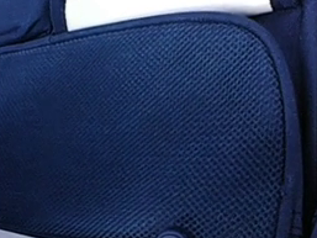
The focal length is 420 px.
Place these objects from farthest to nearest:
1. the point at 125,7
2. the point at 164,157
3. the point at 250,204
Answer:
1. the point at 125,7
2. the point at 164,157
3. the point at 250,204

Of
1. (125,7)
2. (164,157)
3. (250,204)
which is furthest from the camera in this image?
(125,7)

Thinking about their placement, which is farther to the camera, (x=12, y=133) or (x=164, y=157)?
(x=12, y=133)

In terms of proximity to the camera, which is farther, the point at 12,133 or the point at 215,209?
the point at 12,133

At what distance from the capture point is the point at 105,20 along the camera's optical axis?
197mm

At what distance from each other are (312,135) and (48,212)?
112mm

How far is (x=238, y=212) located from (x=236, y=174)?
13mm

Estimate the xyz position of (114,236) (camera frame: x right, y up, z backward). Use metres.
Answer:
(-0.017, -0.045, -0.158)

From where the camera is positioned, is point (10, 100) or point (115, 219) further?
point (10, 100)

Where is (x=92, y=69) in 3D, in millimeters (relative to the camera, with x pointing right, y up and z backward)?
(-29, 22, -181)

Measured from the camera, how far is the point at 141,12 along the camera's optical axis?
186 mm

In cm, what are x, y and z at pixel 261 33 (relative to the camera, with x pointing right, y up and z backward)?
(3.9, 3.2, -15.1)

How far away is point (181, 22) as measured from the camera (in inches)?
6.55

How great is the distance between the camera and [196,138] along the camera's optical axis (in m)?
0.15

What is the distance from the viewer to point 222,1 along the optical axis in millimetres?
166

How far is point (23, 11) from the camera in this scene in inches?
8.93

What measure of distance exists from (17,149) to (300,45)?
0.13 metres

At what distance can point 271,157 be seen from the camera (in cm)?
13.8

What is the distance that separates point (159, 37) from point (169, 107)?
30mm

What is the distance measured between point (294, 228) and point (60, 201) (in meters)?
0.10

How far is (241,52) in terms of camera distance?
0.501ft

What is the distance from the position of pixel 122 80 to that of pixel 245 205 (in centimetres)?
7.2

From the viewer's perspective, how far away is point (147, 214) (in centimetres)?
15.5
